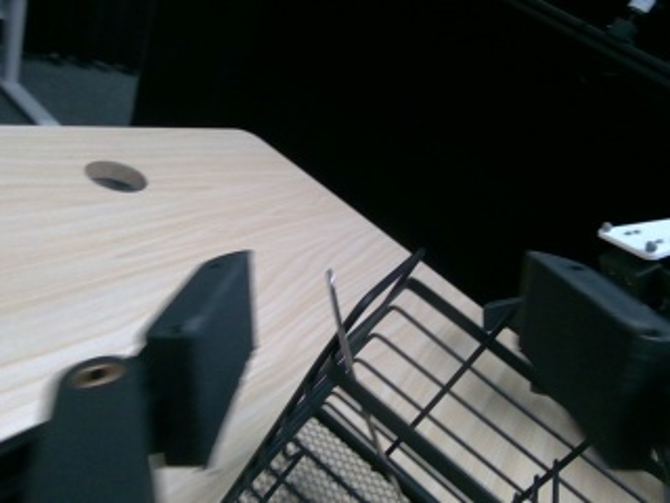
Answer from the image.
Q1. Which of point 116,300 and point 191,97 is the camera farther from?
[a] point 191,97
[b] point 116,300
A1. [a] point 191,97

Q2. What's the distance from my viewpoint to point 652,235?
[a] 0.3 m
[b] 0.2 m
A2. [a] 0.3 m

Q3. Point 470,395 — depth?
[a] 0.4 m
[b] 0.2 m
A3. [a] 0.4 m

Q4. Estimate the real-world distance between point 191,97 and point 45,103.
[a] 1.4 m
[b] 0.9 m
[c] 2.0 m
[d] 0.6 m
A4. [d] 0.6 m

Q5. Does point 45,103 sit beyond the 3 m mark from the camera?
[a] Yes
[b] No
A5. [b] No

